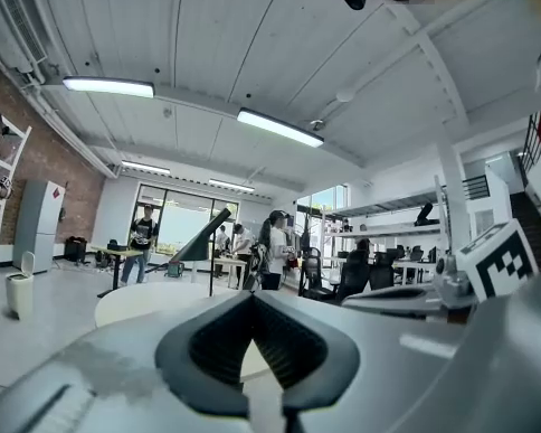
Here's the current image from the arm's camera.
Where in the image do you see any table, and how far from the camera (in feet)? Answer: <135, 302>, 2.1 ft
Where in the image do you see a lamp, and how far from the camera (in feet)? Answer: <205, 237>, 2.0 ft
